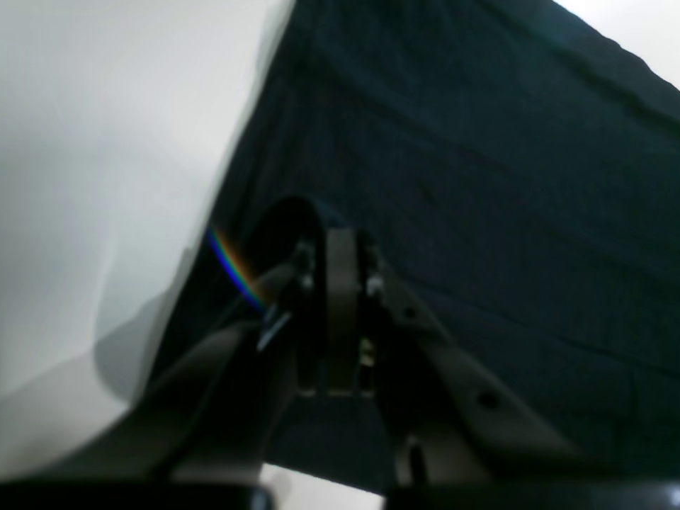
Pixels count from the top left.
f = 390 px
please estimate depth for the surface at (605, 383)
Measure in cm. 23.2 centimeters
The black cloth at (508, 177) is less than 10 centimeters from camera, true? Answer yes or no. no
Tell me by how much the surface at (433, 257) is farther from the camera than the surface at (90, 339). Measure in cm. 6.4 centimeters
